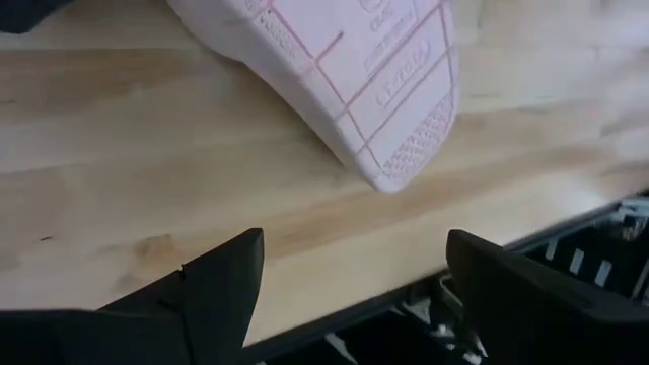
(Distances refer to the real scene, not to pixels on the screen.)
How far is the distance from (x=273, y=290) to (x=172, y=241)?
71mm

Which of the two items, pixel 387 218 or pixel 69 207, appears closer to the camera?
pixel 69 207

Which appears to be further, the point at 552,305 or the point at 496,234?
the point at 496,234

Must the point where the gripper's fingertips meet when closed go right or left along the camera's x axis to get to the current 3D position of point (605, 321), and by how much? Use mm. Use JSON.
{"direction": "right", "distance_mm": 36}

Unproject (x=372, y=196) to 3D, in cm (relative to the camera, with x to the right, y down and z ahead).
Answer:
(3.0, 0.7, 21.8)

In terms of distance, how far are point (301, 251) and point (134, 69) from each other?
13.0 centimetres

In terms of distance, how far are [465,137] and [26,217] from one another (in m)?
0.258

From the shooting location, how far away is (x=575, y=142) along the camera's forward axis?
330 mm

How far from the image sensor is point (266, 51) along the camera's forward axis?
0.118 metres

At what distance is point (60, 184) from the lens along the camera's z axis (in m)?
0.130

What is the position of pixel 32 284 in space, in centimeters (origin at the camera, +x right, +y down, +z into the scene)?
(-12.4, 4.2, 13.7)

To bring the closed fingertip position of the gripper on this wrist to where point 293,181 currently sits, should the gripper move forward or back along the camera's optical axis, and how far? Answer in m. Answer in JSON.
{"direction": "forward", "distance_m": 0.076}

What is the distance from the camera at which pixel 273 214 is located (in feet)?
0.608

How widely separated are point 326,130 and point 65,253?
0.124 meters

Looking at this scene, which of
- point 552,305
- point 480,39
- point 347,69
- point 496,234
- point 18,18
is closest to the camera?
point 552,305

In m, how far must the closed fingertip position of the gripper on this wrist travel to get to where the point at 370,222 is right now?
0.117

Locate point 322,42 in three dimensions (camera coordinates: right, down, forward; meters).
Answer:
(-0.002, -0.054, 0.123)

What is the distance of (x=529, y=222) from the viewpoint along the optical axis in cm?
33.8

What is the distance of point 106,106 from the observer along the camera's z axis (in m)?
0.130

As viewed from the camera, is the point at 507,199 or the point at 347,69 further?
the point at 507,199

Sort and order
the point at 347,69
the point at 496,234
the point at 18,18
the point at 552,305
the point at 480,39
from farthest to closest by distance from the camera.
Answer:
the point at 496,234 → the point at 480,39 → the point at 347,69 → the point at 18,18 → the point at 552,305

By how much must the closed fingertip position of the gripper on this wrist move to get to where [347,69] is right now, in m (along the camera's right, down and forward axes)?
(-0.002, -0.066, 0.023)

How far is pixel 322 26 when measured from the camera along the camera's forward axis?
0.121 metres

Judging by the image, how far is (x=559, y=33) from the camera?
0.858ft

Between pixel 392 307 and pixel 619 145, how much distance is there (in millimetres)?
337

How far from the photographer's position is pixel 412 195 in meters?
0.238

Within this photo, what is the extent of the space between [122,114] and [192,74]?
0.032m
